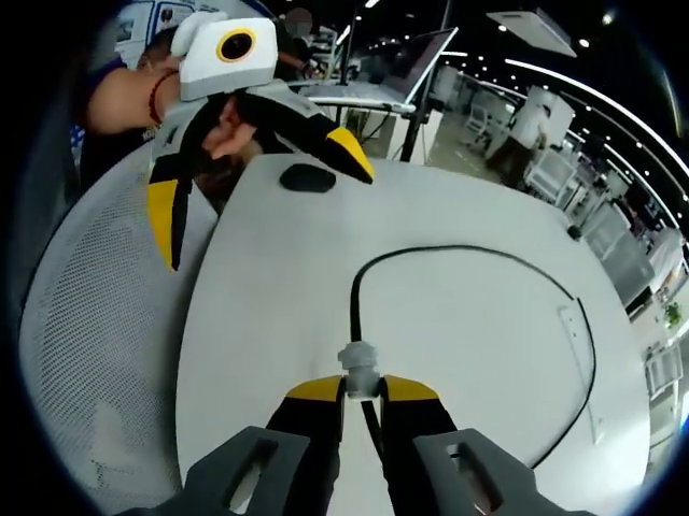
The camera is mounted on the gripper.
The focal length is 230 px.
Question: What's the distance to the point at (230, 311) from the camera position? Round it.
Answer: 0.22m

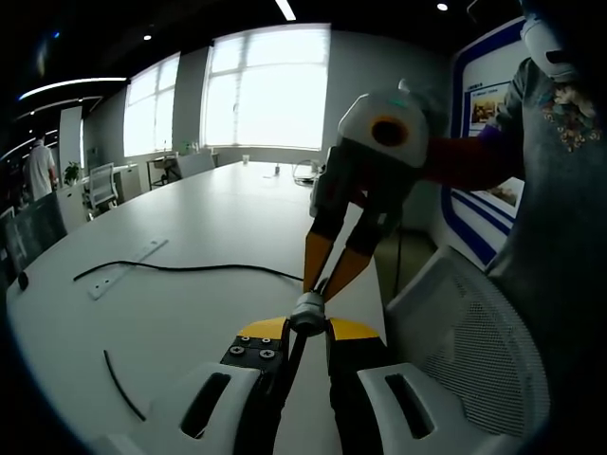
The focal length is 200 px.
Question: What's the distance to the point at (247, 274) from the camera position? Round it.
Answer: 0.41m

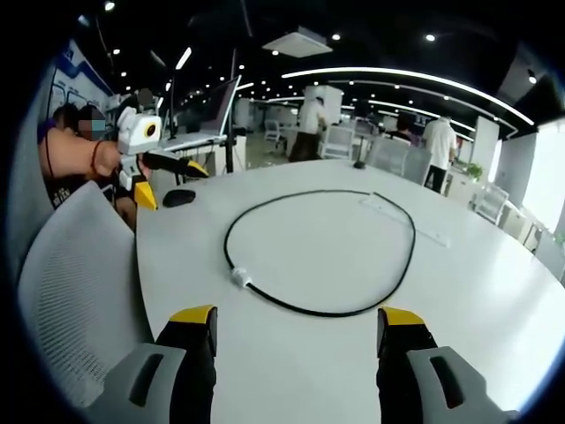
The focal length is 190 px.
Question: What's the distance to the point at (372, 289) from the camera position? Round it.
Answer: 0.26m

